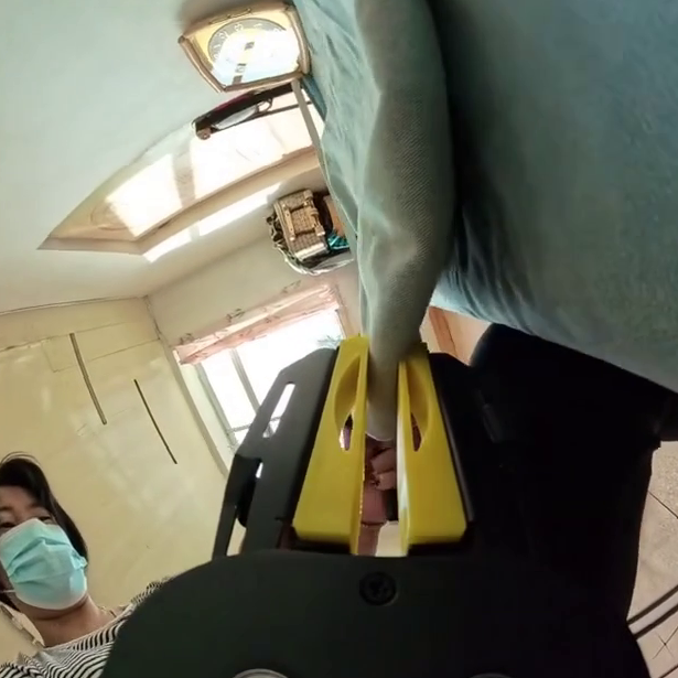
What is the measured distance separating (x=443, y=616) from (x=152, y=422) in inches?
153.37

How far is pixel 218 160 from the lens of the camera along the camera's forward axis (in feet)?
5.292

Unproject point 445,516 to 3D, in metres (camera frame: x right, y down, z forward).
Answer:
(0.023, 0.039, 0.058)

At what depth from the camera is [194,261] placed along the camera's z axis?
10.370 feet

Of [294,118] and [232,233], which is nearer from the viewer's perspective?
[294,118]

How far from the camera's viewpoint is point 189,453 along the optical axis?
11.437 ft

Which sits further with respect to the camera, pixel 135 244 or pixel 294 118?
pixel 135 244

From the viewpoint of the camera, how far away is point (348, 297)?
3.207 m

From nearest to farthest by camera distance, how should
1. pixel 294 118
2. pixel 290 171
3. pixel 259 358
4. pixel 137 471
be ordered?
pixel 294 118 < pixel 290 171 < pixel 137 471 < pixel 259 358

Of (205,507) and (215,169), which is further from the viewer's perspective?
(205,507)

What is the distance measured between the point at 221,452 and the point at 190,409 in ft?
2.265

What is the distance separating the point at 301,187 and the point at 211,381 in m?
2.716

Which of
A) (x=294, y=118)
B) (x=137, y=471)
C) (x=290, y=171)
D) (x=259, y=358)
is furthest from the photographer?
(x=259, y=358)

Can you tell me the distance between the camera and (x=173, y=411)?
138.18 inches

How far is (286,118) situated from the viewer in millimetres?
1410

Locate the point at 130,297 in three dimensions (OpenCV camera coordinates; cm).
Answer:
(-256.6, -52.1, 335.9)

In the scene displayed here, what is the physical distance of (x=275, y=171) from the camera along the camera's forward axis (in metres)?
2.013

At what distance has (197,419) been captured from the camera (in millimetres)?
3810

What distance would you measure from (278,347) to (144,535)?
2530 millimetres

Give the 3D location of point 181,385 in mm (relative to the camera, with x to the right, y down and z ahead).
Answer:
(-2052, 573, 3743)

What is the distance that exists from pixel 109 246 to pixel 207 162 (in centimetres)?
111.3

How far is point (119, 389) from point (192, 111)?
290.1 centimetres

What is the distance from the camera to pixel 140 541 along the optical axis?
7.705 feet
